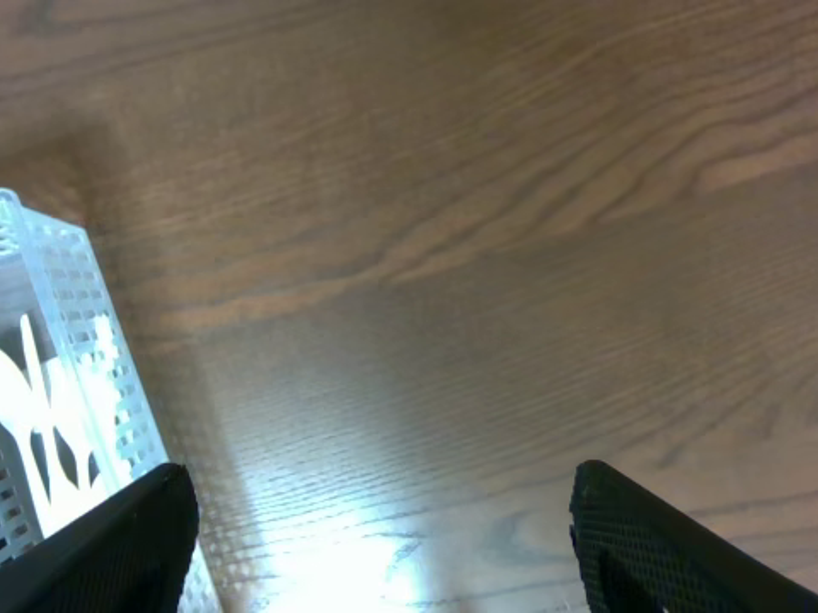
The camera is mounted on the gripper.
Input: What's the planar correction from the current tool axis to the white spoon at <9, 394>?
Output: Left: 24.9 centimeters, down: 14.0 centimeters
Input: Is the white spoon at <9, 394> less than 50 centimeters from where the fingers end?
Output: Yep
